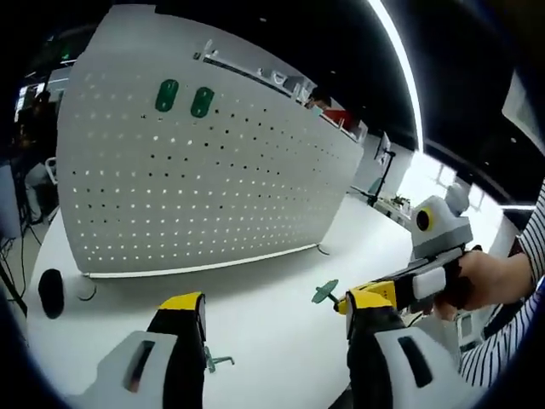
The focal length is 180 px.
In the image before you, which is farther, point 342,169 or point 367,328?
point 342,169

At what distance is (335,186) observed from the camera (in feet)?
1.650

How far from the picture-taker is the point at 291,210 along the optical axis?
1.441 ft

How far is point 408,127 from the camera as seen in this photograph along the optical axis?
10.383 ft

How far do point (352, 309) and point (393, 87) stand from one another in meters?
3.637

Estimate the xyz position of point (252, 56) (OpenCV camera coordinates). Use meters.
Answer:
(-0.345, -2.474, 2.119)

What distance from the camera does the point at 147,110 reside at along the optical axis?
16.2 cm

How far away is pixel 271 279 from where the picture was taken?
1.325ft

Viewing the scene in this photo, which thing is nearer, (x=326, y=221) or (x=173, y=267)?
(x=173, y=267)

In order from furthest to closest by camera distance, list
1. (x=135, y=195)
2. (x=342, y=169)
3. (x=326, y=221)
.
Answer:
(x=326, y=221), (x=342, y=169), (x=135, y=195)

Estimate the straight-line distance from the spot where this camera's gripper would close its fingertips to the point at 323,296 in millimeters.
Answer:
46

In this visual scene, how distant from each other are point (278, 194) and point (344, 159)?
235 millimetres

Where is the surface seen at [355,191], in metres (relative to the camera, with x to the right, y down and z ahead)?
(1.063, -0.241, 2.171)

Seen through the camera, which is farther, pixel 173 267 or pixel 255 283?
pixel 255 283

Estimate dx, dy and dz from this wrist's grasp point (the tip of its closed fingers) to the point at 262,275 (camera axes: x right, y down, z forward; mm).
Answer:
(-24, 106, 285)

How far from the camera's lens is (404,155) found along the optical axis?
4.030 m

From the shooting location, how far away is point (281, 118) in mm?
288

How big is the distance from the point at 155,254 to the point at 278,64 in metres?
3.428

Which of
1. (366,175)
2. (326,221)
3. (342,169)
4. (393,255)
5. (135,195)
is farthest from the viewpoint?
(366,175)

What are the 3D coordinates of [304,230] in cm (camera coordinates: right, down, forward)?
(9.0, 6.1, 52.4)

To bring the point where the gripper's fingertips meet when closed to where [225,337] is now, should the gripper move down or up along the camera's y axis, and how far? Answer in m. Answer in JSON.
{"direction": "down", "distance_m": 0.160}

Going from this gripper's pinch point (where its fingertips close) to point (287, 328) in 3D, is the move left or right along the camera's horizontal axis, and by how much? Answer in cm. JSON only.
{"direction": "right", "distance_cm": 2.8}

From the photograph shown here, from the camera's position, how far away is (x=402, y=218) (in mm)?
2599

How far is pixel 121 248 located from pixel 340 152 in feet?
1.754

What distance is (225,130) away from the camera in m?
0.245

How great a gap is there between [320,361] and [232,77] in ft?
1.589

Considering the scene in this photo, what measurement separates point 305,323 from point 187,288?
0.801ft
